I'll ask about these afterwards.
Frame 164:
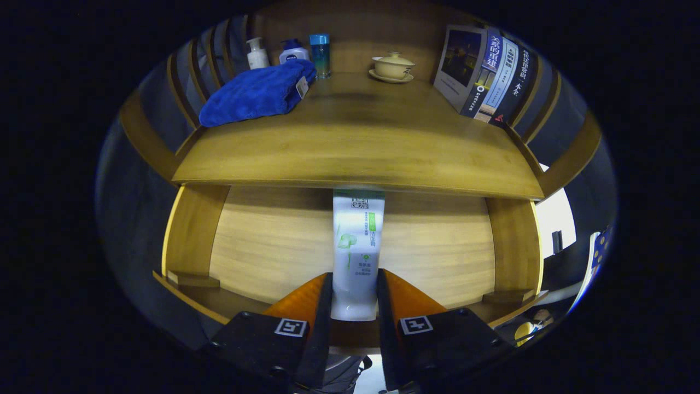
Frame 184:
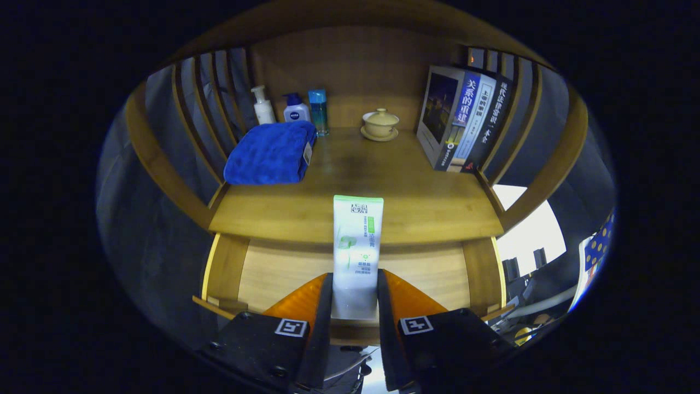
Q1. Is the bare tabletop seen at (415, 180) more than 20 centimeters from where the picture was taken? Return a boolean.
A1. true

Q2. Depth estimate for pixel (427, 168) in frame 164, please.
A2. about 17.2 centimeters

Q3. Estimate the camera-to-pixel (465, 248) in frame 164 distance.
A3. about 26.4 centimeters

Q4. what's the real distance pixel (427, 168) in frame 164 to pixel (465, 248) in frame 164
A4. about 19.9 centimeters

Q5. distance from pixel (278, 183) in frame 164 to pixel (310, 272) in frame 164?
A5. about 15.6 centimeters

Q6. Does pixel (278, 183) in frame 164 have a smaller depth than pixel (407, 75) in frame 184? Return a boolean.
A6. true

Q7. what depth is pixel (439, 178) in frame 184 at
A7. about 34.6 centimeters

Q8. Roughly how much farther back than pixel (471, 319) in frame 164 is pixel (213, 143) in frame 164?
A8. about 14.3 centimeters

